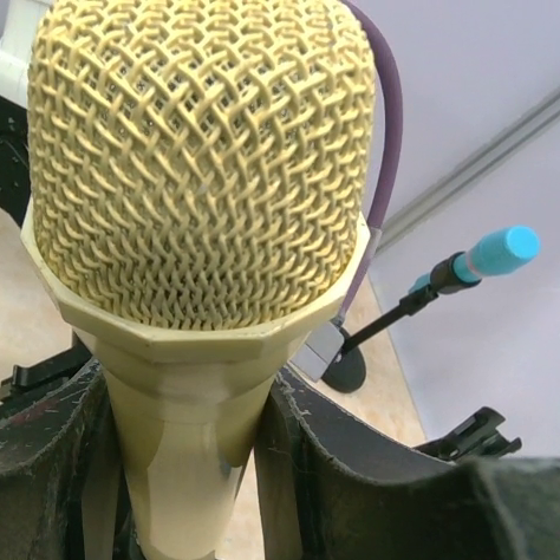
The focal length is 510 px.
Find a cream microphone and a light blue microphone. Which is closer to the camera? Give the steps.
Cream microphone: pixel (196, 233), depth ≈ 6.9 cm
Light blue microphone: pixel (506, 248), depth ≈ 49.4 cm
Depths: 6.9 < 49.4
Closer to the camera: cream microphone
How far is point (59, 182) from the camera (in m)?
0.072
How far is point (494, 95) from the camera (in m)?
0.759
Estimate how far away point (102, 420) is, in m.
0.101
